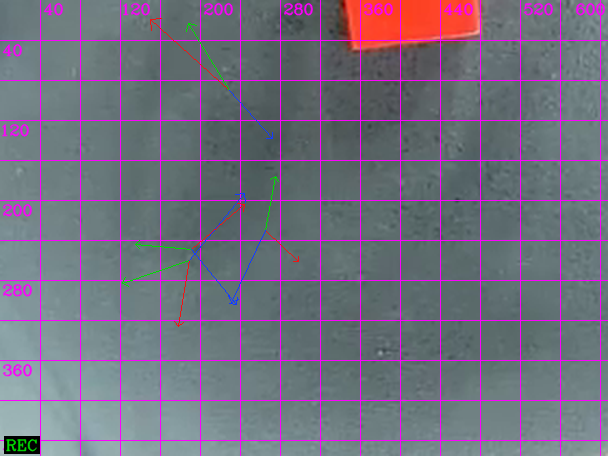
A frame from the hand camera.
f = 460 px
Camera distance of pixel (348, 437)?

18.1 centimeters

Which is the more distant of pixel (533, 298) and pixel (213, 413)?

pixel (213, 413)

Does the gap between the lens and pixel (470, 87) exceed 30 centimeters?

no

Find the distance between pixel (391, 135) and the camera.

12.9 centimeters

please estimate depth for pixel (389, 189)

13.5 centimeters

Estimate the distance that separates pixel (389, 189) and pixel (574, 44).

7.0 centimeters

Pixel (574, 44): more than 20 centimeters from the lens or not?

no

